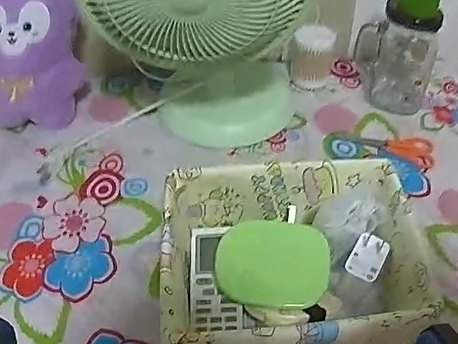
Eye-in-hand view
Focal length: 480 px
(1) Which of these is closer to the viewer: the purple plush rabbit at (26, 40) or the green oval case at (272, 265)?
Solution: the green oval case
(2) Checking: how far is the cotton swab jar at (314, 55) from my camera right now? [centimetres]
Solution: ~58.9 cm
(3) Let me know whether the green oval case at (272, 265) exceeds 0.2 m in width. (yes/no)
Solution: no
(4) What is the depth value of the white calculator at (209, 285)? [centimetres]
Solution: ~39.8 cm
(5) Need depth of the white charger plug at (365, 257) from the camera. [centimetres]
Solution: ~37.2 cm
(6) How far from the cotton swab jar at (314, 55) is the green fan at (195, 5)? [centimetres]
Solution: ~25.9 cm
